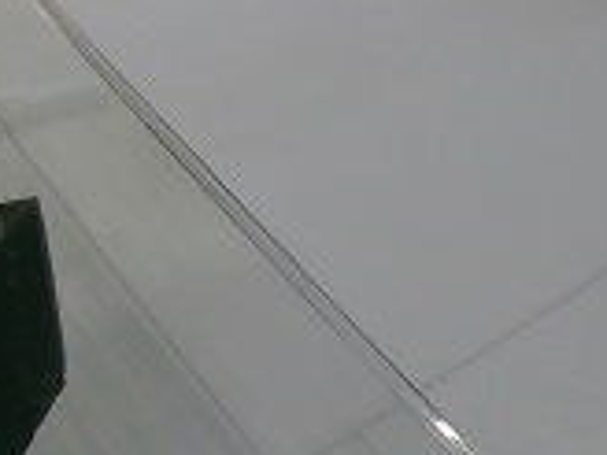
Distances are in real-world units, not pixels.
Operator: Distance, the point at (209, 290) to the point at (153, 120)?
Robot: Roughly 3.2 inches.
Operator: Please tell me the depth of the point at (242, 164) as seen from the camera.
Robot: Roughly 11.1 inches.
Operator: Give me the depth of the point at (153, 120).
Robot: Roughly 11.6 inches.
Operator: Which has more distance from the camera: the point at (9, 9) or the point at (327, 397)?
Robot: The point at (9, 9).
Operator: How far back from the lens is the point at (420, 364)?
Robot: Roughly 8.9 inches.
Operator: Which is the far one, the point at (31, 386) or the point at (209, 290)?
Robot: The point at (209, 290).
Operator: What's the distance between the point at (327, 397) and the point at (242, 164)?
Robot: Roughly 3.9 inches.
